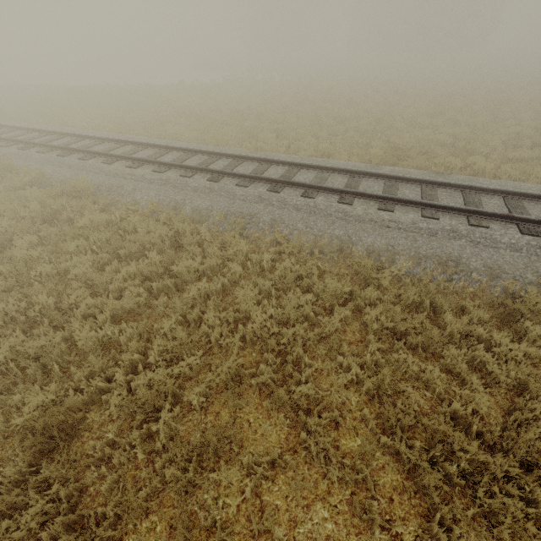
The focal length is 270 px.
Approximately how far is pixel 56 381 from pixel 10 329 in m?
1.54

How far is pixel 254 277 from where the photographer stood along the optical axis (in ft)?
19.7

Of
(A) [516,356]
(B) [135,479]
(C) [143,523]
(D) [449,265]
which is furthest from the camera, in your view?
(D) [449,265]

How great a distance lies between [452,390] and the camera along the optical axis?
4.34 m

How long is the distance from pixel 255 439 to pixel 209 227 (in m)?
5.43

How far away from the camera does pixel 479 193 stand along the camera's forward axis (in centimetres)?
780

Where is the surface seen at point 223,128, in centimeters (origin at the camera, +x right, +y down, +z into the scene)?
(-253, -763, 1459)

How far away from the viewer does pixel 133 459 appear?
369 centimetres

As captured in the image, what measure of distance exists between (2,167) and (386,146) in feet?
48.8

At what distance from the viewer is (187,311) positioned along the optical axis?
211 inches

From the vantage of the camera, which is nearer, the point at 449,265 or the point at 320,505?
the point at 320,505

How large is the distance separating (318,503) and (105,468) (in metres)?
2.74

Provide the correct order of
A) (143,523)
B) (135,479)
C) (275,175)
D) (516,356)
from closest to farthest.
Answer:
(143,523) < (135,479) < (516,356) < (275,175)

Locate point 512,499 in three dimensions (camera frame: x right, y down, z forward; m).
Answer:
(2.70, 2.55, 3.02)

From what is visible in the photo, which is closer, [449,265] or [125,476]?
[125,476]

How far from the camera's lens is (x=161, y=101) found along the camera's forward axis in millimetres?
20359

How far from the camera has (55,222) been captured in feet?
27.7

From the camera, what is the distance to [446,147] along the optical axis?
40.8 feet

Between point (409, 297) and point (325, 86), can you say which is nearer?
point (409, 297)

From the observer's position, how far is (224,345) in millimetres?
4820
